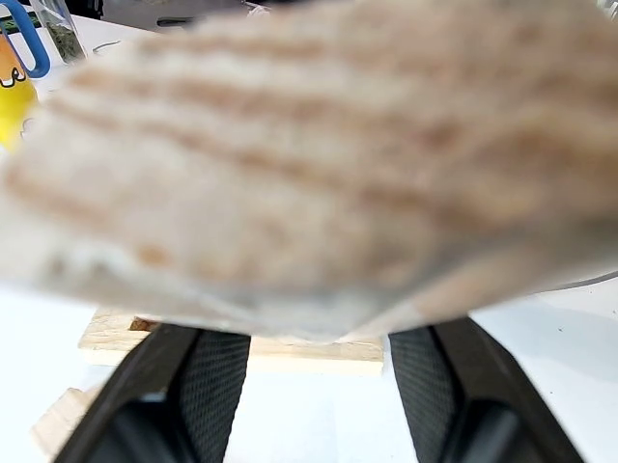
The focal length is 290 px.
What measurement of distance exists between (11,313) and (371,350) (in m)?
0.33

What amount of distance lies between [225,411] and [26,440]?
0.24 metres

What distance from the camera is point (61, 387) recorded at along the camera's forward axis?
226 millimetres

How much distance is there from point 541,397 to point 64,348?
0.32 metres

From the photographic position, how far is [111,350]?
0.756 feet

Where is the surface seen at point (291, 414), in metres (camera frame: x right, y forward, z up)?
(-0.017, 0.213, -0.118)

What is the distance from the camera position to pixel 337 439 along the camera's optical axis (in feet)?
0.67

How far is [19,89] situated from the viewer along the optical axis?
373mm

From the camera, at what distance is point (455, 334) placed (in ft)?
0.21

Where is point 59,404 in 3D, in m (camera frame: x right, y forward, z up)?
(-0.176, 0.199, -0.105)

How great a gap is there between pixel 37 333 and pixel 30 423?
0.08m

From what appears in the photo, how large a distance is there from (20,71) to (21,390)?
404 mm

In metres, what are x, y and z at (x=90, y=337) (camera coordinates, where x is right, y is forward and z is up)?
(-0.184, 0.239, -0.069)

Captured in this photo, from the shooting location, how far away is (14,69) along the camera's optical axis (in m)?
0.36

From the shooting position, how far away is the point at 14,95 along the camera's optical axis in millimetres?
370

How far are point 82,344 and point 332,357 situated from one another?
20.1 cm

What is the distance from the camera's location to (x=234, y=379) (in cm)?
7.7

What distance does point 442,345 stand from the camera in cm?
6.3
